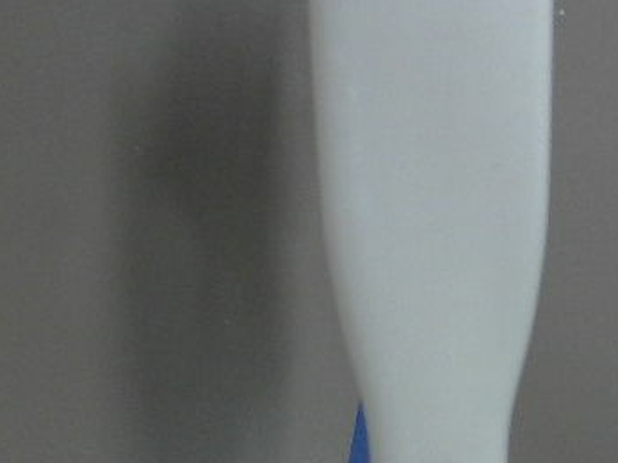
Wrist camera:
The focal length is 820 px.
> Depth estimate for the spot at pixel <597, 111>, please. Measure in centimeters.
30.3 cm.
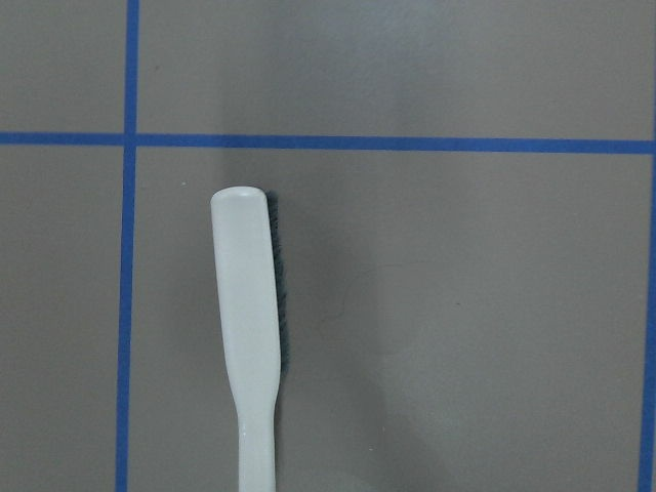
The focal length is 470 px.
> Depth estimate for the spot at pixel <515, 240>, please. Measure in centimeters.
35.4 cm.
